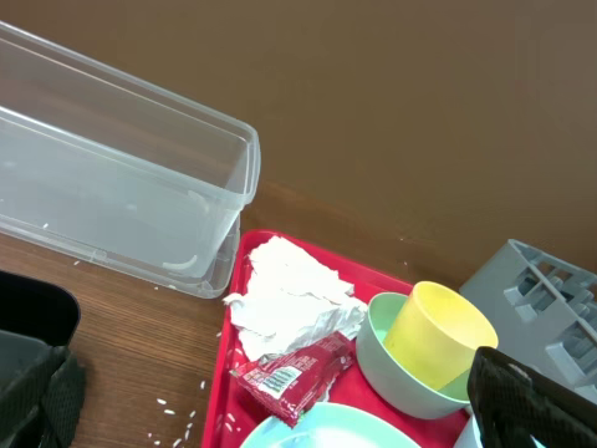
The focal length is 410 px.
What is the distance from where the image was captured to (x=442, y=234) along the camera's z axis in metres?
0.695

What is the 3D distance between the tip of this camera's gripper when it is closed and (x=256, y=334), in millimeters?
240

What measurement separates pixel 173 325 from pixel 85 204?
0.119 meters

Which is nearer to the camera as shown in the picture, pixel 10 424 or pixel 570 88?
pixel 10 424

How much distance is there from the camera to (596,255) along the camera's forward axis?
73.7cm

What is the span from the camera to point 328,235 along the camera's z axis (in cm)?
56.0

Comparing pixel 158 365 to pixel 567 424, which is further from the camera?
pixel 158 365

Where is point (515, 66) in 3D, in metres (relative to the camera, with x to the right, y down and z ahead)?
(0.295, -0.215, 0.564)

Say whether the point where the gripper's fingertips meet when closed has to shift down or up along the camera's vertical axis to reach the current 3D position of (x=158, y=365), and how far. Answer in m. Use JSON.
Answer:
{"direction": "down", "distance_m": 0.065}

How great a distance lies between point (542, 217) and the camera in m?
0.690

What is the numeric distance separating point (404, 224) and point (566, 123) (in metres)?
0.272

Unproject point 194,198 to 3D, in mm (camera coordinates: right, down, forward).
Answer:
(-80, -20, 306)

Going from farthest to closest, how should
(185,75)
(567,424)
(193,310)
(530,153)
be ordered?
(530,153), (185,75), (193,310), (567,424)

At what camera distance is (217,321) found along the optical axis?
0.335 m

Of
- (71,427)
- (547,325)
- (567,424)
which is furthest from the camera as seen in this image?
(547,325)

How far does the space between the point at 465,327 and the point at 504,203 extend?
39.3 cm

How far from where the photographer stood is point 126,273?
0.333m

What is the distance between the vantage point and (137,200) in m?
0.314

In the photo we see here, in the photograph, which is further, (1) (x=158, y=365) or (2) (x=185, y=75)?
(2) (x=185, y=75)

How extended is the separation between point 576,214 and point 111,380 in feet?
2.417

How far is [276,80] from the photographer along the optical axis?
0.553 metres

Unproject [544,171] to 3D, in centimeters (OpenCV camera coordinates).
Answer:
(38.2, -8.2, 64.7)

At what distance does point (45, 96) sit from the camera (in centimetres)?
42.2

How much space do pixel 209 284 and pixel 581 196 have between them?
630 mm

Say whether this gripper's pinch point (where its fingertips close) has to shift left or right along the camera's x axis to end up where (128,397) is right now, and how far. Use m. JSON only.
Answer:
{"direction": "left", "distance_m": 0.102}

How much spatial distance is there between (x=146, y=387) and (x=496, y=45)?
1.900 feet

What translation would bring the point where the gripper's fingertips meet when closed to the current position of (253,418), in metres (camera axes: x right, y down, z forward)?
(-0.025, 0.099, 0.178)
